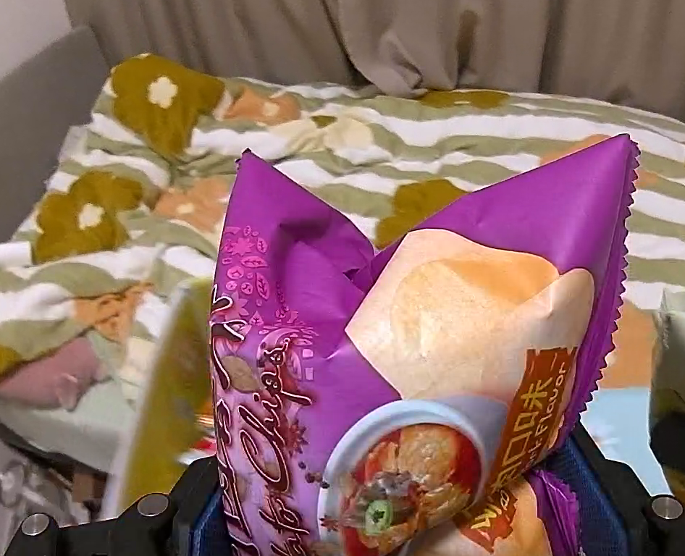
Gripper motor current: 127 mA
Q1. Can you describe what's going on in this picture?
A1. A shiny snack packet is held up close to the camera, between dark gripper parts at the bottom edge. Behind it is a bed with rumpled, striped and flower-patterned bedding, and a plain curtain hangs at the back. Some blurry containers stand between the packet and the bed.

Q2. What's the depth to the purple potato chip bag at pixel (x=415, y=394)? (in metres)
A2. about 0.064 m

Q3. i need the depth for the point at pixel (x=161, y=423)
(in metres)
A3. about 0.294 m

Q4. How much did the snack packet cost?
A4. Can't tell from the photo.

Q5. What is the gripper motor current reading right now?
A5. 127 mA

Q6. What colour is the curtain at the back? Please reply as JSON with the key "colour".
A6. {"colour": "greyish brown"}

